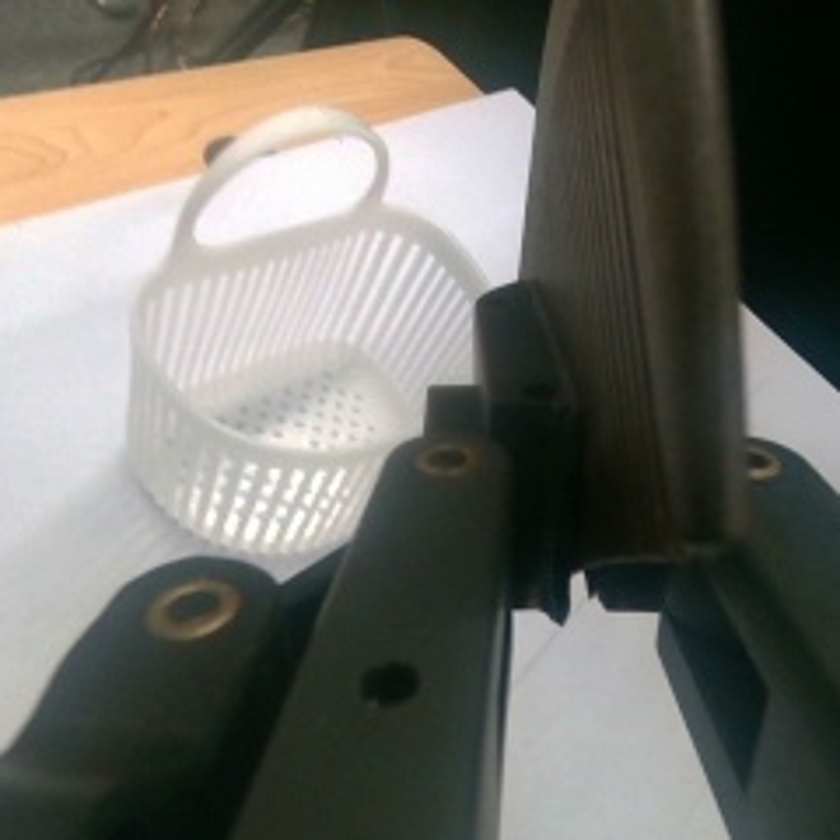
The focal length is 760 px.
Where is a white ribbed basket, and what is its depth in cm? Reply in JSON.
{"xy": [306, 323], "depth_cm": 33.8}
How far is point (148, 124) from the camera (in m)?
0.436
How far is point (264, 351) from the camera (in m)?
0.336
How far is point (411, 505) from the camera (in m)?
0.075
